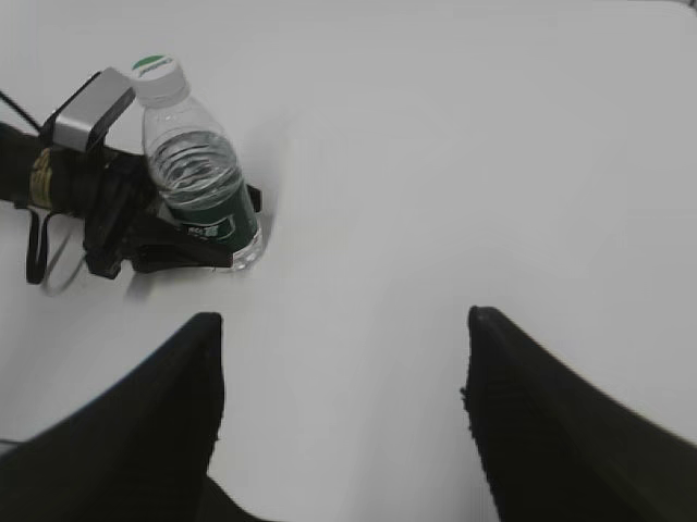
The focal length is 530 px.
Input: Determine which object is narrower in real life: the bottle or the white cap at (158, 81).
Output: white cap
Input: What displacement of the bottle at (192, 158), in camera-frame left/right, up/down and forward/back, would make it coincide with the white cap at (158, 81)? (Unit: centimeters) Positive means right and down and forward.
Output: (-1.0, -4.0, -3.2)
